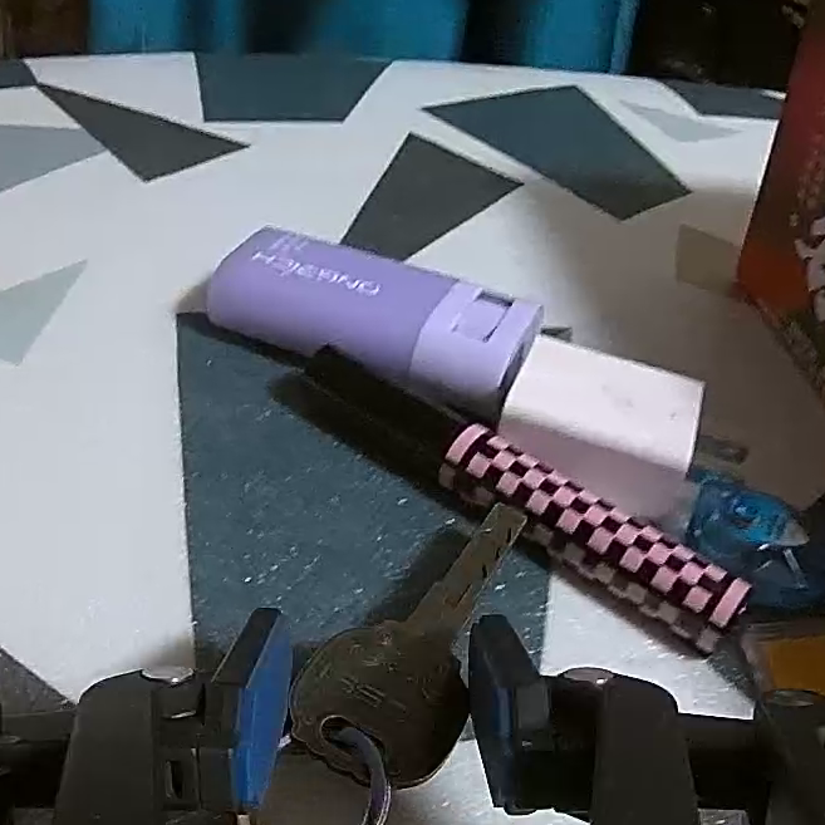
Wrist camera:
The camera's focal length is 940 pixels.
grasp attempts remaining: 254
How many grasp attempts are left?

There are 254 grasp attempts left.

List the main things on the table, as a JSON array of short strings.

["key on a ring", "purple power bank", "white plug-like block", "pink and black checkered pen", "blue translucent item", "red item at right edge"]

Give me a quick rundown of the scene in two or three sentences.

A group of small items lies on a white table with grey geometric shapes, and part of a red item shows at the right edge. A key on a ring sits between the gripper's two jaws, with its blade pointing away toward the other items. Something teal-blue is visible in the background behind the table.

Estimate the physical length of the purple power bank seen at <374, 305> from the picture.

It's 9.2 cm long.

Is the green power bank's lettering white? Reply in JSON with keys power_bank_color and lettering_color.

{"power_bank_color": "purple, not green", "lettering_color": "white"}

